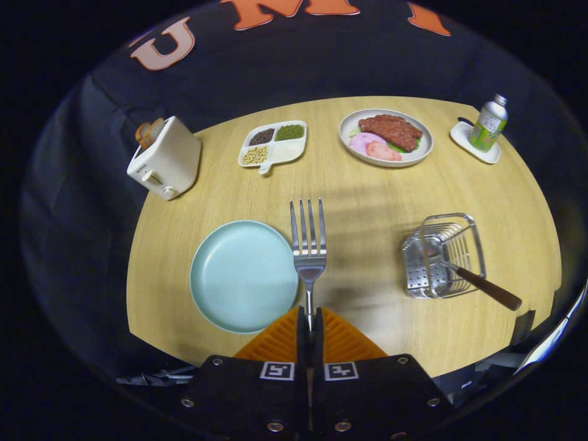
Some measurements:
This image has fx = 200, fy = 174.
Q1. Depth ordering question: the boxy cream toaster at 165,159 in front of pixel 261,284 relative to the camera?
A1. No

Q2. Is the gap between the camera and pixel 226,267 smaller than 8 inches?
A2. No

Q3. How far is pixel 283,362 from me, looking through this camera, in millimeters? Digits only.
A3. 63

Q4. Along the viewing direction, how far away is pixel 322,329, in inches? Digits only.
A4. 4.0

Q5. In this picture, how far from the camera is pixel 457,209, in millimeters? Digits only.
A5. 264

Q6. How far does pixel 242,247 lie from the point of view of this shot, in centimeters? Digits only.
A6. 35.2

